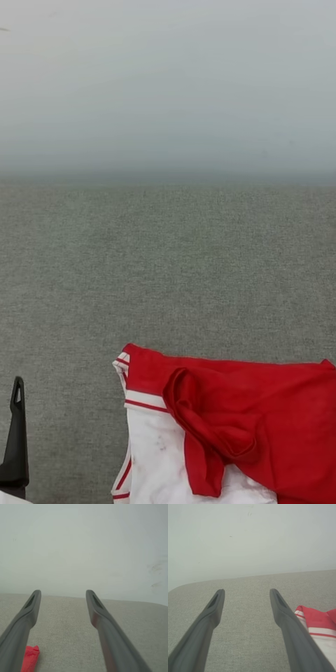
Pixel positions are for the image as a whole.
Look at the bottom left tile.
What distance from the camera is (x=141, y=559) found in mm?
599

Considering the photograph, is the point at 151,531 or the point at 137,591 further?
the point at 137,591

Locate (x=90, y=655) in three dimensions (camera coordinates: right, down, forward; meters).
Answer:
(0.013, 0.142, 0.245)

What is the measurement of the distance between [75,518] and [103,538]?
0.531 feet

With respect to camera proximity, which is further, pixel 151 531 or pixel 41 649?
pixel 151 531

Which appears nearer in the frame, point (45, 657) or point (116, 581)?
point (45, 657)

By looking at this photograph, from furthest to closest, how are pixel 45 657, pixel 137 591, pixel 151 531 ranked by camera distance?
pixel 137 591, pixel 151 531, pixel 45 657

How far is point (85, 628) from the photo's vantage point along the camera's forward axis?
0.32m

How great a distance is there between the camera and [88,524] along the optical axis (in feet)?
1.77

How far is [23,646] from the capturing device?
6.2 centimetres

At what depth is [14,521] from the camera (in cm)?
52.8

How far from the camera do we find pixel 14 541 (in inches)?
22.14

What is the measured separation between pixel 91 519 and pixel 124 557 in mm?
240

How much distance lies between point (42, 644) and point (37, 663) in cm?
4.4

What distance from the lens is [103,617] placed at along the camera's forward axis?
8.3 centimetres

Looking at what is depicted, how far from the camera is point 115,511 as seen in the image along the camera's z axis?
0.52 meters

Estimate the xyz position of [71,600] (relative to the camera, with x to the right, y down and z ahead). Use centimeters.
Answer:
(-5.0, 5.1, 46.8)

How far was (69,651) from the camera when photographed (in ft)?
0.80

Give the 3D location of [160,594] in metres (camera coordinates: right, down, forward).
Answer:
(0.387, 0.031, 0.661)

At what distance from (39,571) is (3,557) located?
23.5 cm

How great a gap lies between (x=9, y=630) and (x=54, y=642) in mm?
227

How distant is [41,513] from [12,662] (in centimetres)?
64.2

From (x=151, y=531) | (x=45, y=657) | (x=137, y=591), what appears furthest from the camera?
(x=137, y=591)
